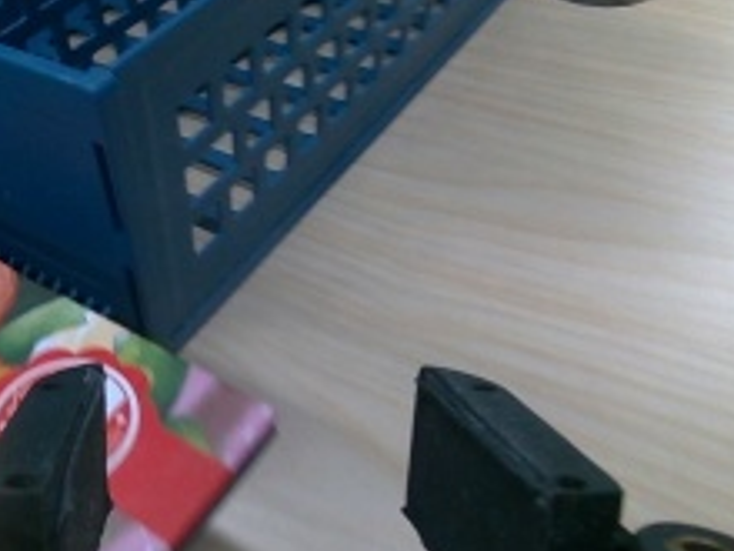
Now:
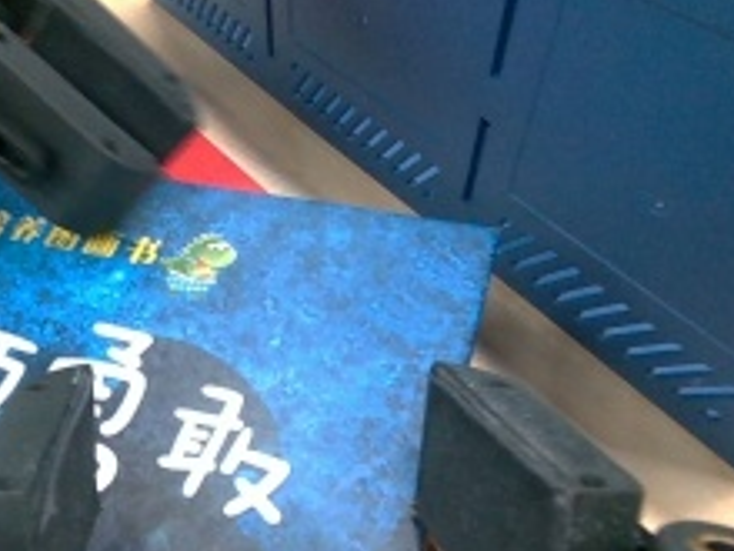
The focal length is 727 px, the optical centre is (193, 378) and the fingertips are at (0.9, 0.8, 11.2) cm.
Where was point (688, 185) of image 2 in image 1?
[11, 177]
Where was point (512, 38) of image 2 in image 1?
out of view
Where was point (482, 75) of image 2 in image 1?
out of view
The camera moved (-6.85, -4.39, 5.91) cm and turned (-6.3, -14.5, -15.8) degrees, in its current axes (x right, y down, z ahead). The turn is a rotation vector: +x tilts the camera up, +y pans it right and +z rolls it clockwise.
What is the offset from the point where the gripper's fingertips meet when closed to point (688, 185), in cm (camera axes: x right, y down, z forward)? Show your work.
Same point in image 1: (11, 177)
Lens distortion: small
Corrected for the turn = (11, 177) rotated by (6.3, 14.5, 15.8) degrees = (266, 76)
Shift in x = 266 − 688 = -422 px
Pixels from centre = 266 − 193 = 73 px
Depth = (focal length × move right − pixels from centre × move ahead) / shift = (727 × (-6.85) − 73 × 5.91) / (-422) = (-4979.95 − 431.43) / (-422) = -5411.38 / (-422) = 12.8 cm
Right of the camera = (x − centre x) × depth / focal length = (688 − 193) × 12.8 / 727 = 8.7 cm
Down from the camera = (y − centre y) × depth / focal length = (185 − 378) × 12.8 / 727 = -3.4 cm
From the fingertips = (right, down, depth) − fingertips = (8.7, -3.4, 12.8) − (0.9, 0.8, 11.2) = (7.8, -4.2, 1.6) cm
Between the fingers? no
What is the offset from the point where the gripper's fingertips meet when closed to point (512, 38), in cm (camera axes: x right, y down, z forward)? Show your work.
Same point in image 1: out of view, so can't triangulate
Depth by eye ≈ 13.9 cm
Right of the camera = (x − centre x) × depth / focal length = (512 − 193) × 13.9 / 727 = 6.1 cm
Down from the camera = (y − centre y) × depth / focal length = (38 − 378) × 13.9 / 727 = -6.5 cm
From the fingertips = (right, down, depth) − fingertips = (6.1, -6.5, 13.9) − (0.9, 0.8, 11.2) = (5.2, -7.3, 2.7) cm
Between the fingers? no
